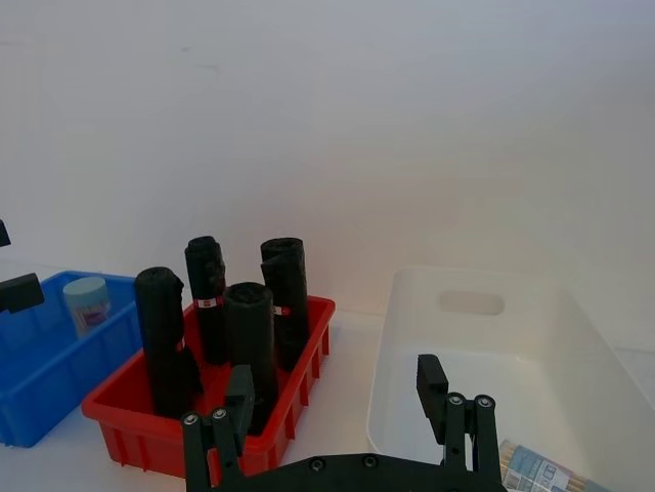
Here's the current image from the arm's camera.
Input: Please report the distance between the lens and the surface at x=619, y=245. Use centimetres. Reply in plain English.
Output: Looks like 48.2 centimeters.
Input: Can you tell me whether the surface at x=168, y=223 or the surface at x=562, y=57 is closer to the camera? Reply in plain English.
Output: That's the surface at x=562, y=57.
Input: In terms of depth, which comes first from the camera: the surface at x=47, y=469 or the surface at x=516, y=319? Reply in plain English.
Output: The surface at x=47, y=469, by the look of it.
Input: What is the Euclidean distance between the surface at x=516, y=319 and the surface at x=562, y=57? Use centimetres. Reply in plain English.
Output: Close to 29.5 centimeters.
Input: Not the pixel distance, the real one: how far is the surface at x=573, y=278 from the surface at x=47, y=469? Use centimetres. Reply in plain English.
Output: I'd say 61.6 centimeters.
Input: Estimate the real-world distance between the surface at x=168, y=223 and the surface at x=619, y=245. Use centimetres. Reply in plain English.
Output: Roughly 64.2 centimeters.
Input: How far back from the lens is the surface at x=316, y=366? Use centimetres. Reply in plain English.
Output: Looks like 47.1 centimeters.
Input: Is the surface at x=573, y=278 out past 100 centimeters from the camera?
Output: no
